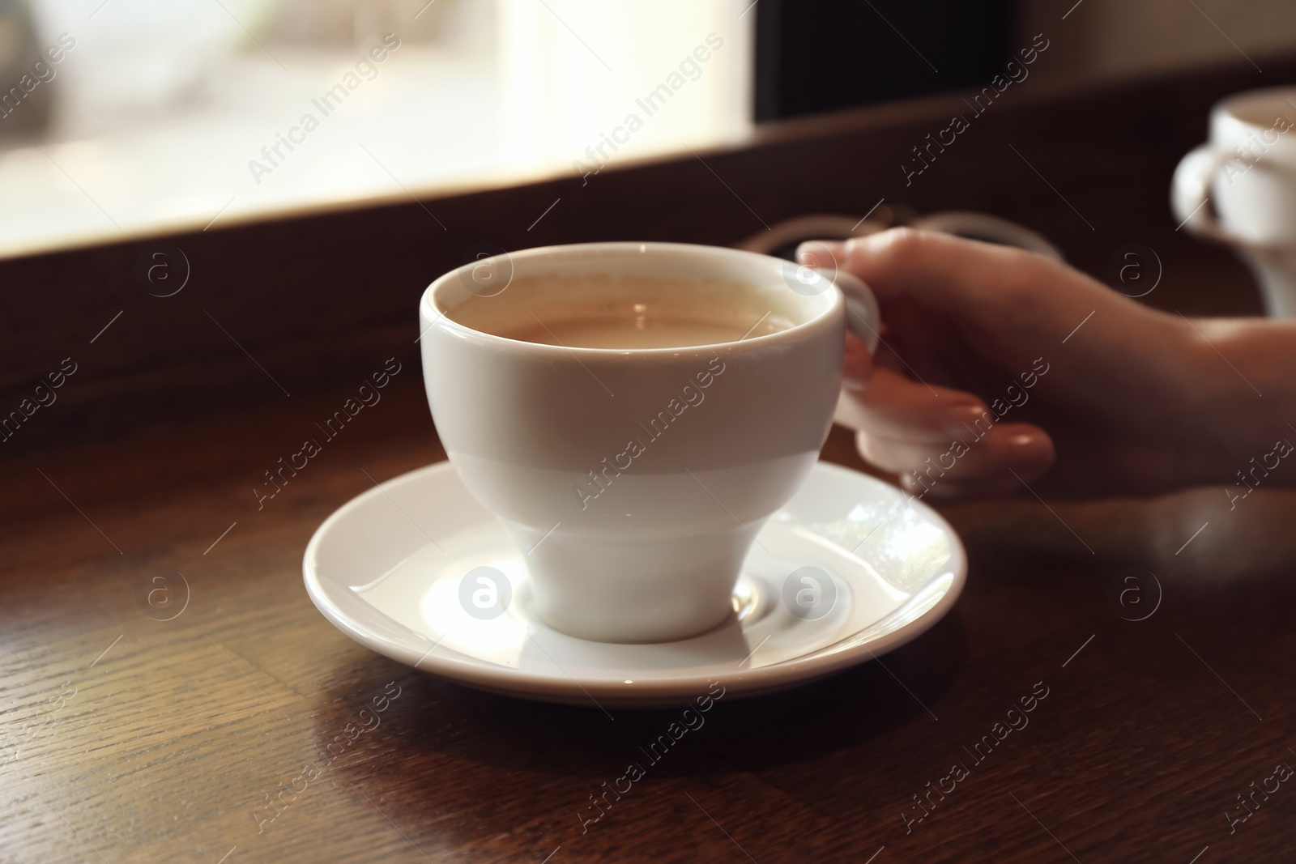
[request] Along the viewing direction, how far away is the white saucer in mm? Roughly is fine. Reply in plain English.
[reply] 411 mm.
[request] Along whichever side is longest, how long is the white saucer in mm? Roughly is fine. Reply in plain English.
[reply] That's around 158 mm.
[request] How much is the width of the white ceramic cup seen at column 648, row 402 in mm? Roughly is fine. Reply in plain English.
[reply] Probably around 98 mm.
